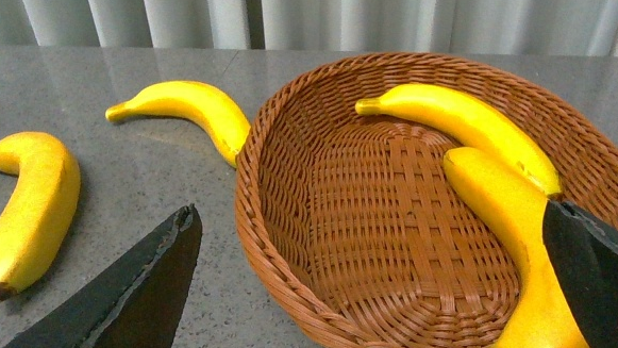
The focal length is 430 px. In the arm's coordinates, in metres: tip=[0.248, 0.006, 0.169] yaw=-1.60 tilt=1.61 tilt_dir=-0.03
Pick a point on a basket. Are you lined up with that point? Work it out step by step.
Basket: pixel (358, 236)
Where the gripper would land if lowered straight down: below the picture
Error right in the picture ~ 0.011 m
Error up in the picture ~ 0.142 m
Picture right, in the arm's axes = (cos(yaw), sin(yaw)) = (cos(-1.60), sin(-1.60)) = (-0.029, -1.000)
Picture up, in the arm's axes = (-sin(yaw), cos(yaw)) = (1.000, -0.029)
Move = error right * picture right + error up * picture up = 0.011 * (-0.029, -1.000) + 0.142 * (1.000, -0.029) = (0.142, -0.015) m
Target = tip + move = (0.248, 0.006) + (0.142, -0.015) = (0.390, -0.009) m
Length of the move = sqrt(0.142**2 + (-0.015)**2) = 0.143 m
Lined up (within 0.02 m)? 0.143 >= 0.02, so no
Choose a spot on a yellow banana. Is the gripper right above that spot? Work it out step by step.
Yellow banana: pixel (455, 113)
Where the gripper would land if lowered straight down: below the picture
Error right in the picture ~ 0.105 m
Error up in the picture ~ 0.258 m
Picture right, in the arm's axes = (cos(yaw), sin(yaw)) = (cos(-1.60), sin(-1.60)) = (-0.029, -1.000)
Picture up, in the arm's axes = (-sin(yaw), cos(yaw)) = (1.000, -0.029)
Move = error right * picture right + error up * picture up = 0.105 * (-0.029, -1.000) + 0.258 * (1.000, -0.029) = (0.255, -0.112) m
Target = tip + move = (0.248, 0.006) + (0.255, -0.112) = (0.503, -0.106) m
Length of the move = sqrt(0.255**2 + (-0.112)**2) = 0.279 m
Lined up (within 0.02 m)? 0.279 >= 0.02, so no
